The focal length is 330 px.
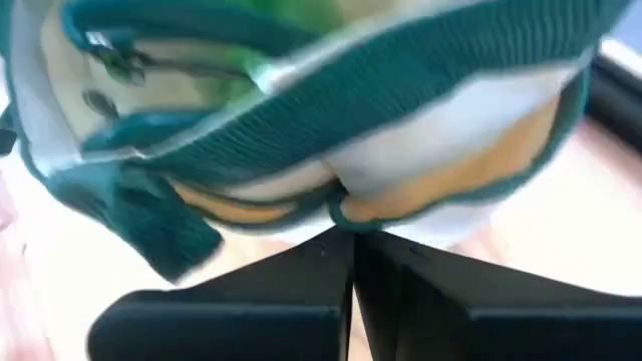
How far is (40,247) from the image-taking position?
225mm

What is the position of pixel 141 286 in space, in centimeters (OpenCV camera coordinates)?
(-11.1, 6.4, 19.9)

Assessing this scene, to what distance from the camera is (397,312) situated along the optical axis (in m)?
0.067

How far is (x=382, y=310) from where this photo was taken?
0.075 meters

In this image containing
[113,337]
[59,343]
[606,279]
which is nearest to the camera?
[113,337]

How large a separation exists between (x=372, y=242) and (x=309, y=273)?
0.029 meters

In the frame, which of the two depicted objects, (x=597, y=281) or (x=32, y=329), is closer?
(x=597, y=281)

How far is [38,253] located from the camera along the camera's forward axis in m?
0.224

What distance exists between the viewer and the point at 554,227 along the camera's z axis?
16.0 centimetres

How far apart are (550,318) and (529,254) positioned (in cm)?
14.2

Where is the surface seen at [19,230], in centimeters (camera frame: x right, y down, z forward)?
(-21.9, 3.4, 23.4)

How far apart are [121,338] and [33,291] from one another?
0.253 meters

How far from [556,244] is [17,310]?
324mm

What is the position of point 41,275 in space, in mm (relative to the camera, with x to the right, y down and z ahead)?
(-189, 62, 218)

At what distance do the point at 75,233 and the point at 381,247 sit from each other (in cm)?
23.6

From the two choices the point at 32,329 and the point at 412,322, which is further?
the point at 32,329

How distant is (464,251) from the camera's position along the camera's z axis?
0.539 ft

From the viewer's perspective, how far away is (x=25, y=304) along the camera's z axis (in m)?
0.214

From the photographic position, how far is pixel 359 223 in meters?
0.088

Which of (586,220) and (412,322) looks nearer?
(412,322)

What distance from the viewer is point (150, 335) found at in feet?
0.118

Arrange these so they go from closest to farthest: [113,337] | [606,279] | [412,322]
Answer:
[113,337] < [412,322] < [606,279]
